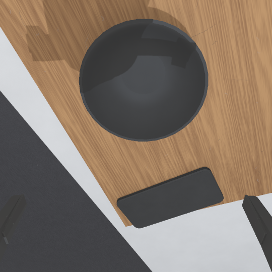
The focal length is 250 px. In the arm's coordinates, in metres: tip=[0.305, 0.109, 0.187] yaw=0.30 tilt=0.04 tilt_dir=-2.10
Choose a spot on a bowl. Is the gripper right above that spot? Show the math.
Bowl: at (143, 80)
Spot straight below the gripper: (139, 69)
Gap right in the picture: about 0.005 m
Gap up in the picture: about -0.013 m
Picture right, in the arm's axes = (cos(yaw), sin(yaw)) = (cos(0.30), sin(0.30)) = (0.955, 0.296)
Picture up, in the arm's axes = (-sin(yaw), cos(yaw)) = (-0.296, 0.955)
Move = gap right * picture right + gap up * picture up = 0.005 * (0.955, 0.296) + (-0.013) * (-0.296, 0.955) = (0.009, -0.011) m
Goal = tip + move = (0.305, 0.109) + (0.009, -0.011) = (0.314, 0.098) m
Distance to move = sqrt(0.009^2 + (-0.011)^2) = 0.014 m
Lined up (within 0.02 m)? 0.014 < 0.02, so yes
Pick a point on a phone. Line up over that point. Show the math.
Phone: at (171, 198)
Spot straight below the gripper: (139, 69)
Gap right in the picture: about 0.053 m
Gap up in the picture: about -0.205 m
Picture right, in the arm's axes = (cos(yaw), sin(yaw)) = (cos(0.30), sin(0.30)) = (0.955, 0.296)
Picture up, in the arm's axes = (-sin(yaw), cos(yaw)) = (-0.296, 0.955)
Move = gap right * picture right + gap up * picture up = 0.053 * (0.955, 0.296) + (-0.205) * (-0.296, 0.955) = (0.111, -0.180) m
Goal = tip + move = (0.305, 0.109) + (0.111, -0.180) = (0.416, -0.071) m
Distance to move = sqrt(0.111^2 + (-0.180)^2) = 0.211 m
Already lined up (within 0.02 m)? 0.211 >= 0.02, so no
